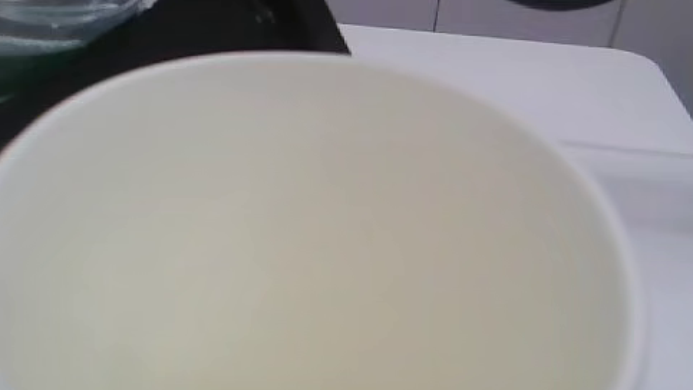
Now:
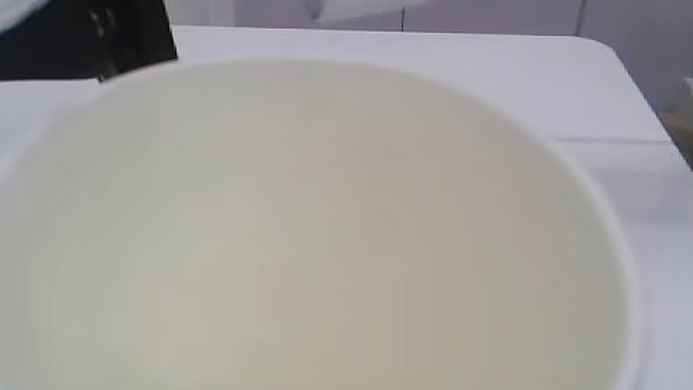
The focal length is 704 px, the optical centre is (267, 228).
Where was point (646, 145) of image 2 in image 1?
[689, 159]
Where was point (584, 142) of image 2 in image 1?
[625, 152]
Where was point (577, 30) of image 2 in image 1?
[611, 41]
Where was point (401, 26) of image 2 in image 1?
[432, 27]
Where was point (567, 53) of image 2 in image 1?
[610, 63]
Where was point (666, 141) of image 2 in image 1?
out of view
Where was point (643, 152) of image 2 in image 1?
[683, 165]
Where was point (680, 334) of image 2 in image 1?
out of view
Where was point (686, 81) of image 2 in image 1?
out of view
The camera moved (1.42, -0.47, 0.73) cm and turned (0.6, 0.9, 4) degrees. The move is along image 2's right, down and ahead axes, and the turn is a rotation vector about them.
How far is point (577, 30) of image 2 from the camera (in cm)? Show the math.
Same point in image 1: (611, 41)
Lens distortion: small
Corrected for the turn = (611, 41) rotated by (-0.6, -0.9, -4) degrees = (583, 27)
Parallax in x = 583 − 577 = 6 px, too small to triangulate
Depth by eye ≈ 145.6 cm
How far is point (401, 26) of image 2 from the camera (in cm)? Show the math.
Same point in image 1: (432, 27)
Lens distortion: small
Corrected for the turn = (432, 27) rotated by (-0.6, -0.9, -4) degrees = (406, 25)
Parallax in x = 406 − 401 = 5 px, too small to triangulate
Depth by eye ≈ 147.4 cm
